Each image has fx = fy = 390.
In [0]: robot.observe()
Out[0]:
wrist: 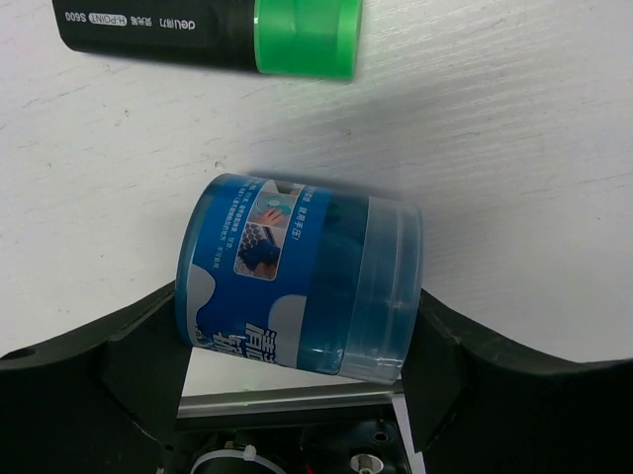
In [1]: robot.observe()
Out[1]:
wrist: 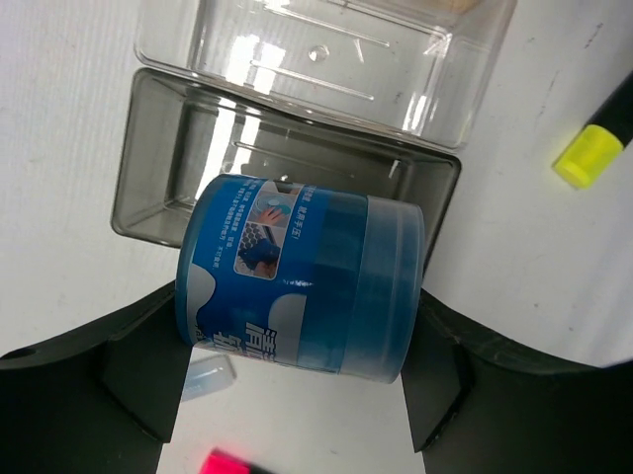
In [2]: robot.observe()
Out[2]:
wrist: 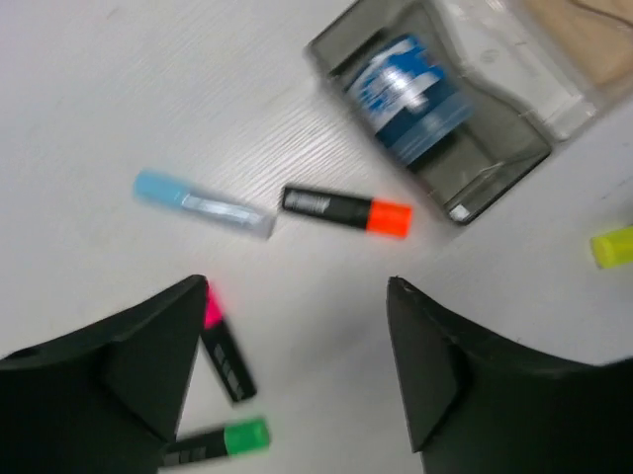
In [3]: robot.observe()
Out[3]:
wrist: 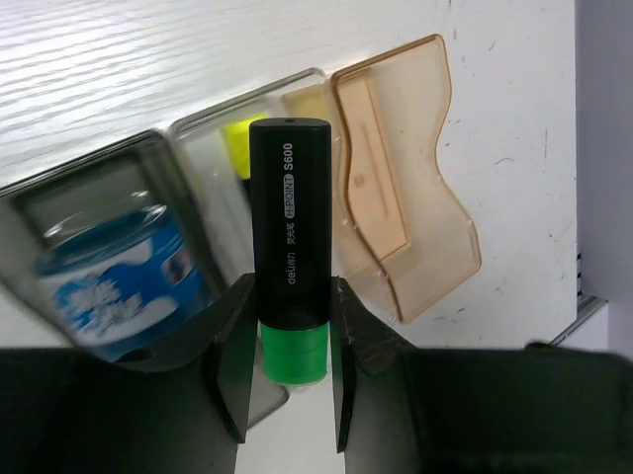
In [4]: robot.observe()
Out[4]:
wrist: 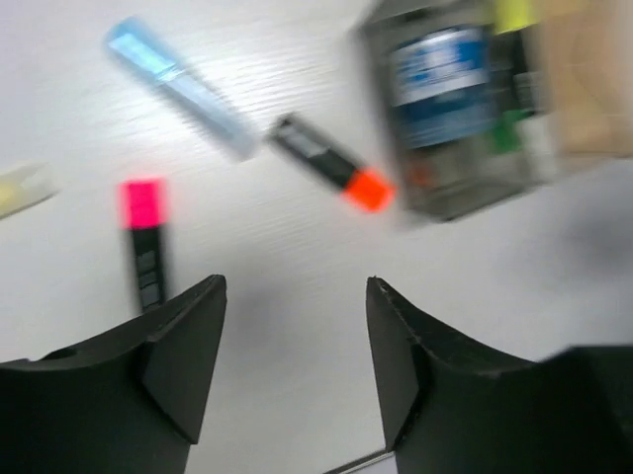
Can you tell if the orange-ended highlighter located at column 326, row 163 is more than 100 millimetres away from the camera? Yes.
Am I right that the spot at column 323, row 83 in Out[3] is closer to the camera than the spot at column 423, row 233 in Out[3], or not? Yes.
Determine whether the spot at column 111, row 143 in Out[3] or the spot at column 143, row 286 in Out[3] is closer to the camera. It's the spot at column 143, row 286 in Out[3].
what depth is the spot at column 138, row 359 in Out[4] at 76 millimetres.
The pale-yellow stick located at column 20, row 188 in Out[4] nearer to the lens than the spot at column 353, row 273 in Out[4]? Yes.
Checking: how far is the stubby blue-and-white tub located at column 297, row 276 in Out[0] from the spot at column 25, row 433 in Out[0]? roughly 66 millimetres
